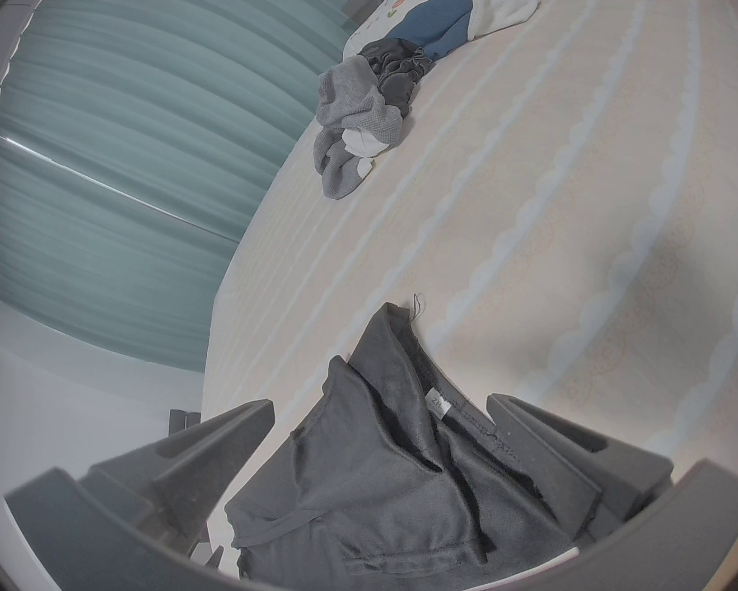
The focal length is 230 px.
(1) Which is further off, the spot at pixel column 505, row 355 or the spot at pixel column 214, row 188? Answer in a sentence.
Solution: In terms of distance to the camera, between the spot at pixel column 505, row 355 and the spot at pixel column 214, row 188 the larger belongs to the spot at pixel column 214, row 188.
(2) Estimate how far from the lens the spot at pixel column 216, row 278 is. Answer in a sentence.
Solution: The distance from the camera to the spot at pixel column 216, row 278 is 1607 mm.
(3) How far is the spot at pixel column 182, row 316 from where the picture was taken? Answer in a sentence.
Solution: The spot at pixel column 182, row 316 sits 1692 mm from the camera.
